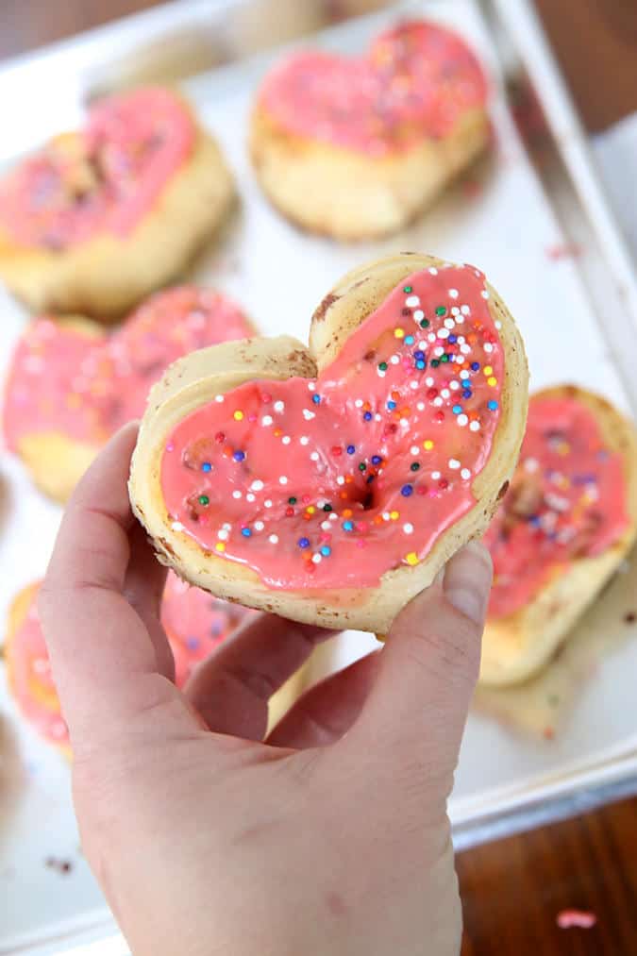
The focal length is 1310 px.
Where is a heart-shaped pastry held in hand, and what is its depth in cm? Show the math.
Pixel: (340, 446)
Edges: (161, 559), (517, 332)
Apparent size = sqrt((517 - 161)^2 + (559 - 332)^2) = 422 px
Actual size: about 9.0 cm
Distance = focal length * actual size / apparent size = 1310 * 9.0 / 422 = 27.9 cm
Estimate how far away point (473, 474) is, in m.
0.274
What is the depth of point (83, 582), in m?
0.290
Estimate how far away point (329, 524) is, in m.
0.275
